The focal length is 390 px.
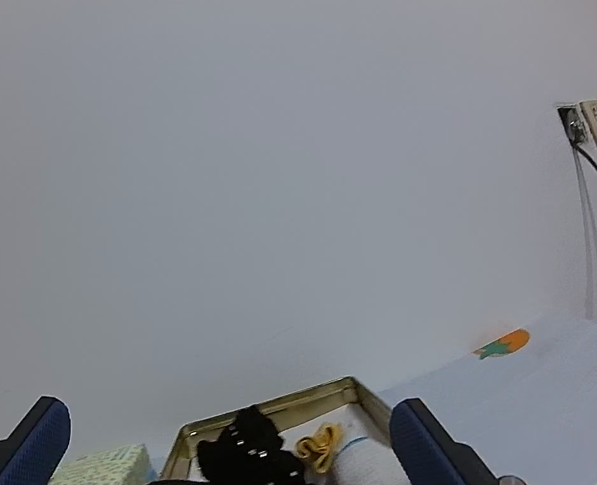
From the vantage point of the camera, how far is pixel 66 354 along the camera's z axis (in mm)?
430

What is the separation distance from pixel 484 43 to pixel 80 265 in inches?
27.50

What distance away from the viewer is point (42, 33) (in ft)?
1.294

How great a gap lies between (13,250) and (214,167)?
292 millimetres

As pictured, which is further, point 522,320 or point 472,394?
point 522,320

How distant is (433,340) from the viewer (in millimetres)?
530

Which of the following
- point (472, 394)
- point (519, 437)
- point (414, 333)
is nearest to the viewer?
point (519, 437)

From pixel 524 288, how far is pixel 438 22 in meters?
0.435

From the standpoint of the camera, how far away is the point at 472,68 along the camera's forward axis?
533 mm

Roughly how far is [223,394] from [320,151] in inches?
13.25

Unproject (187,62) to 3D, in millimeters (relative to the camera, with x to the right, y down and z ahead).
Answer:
(-131, -235, 450)

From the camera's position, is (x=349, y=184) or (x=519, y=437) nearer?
(x=519, y=437)

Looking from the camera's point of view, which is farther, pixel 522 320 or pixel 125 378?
pixel 522 320

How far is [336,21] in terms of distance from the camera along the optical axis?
18.99 inches

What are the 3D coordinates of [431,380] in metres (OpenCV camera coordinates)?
(0.188, 0.181, 0.492)

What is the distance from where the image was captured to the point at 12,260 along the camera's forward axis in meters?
0.416

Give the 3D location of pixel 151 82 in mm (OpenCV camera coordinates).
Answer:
(-176, -209, 443)

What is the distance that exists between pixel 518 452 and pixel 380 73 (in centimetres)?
47.9

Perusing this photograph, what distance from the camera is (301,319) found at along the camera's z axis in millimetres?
491

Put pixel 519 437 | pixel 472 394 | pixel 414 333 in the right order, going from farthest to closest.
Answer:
pixel 414 333 → pixel 472 394 → pixel 519 437

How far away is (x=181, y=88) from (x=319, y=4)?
227mm

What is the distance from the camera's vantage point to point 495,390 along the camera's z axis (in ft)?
1.298

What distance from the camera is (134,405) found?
0.447 metres
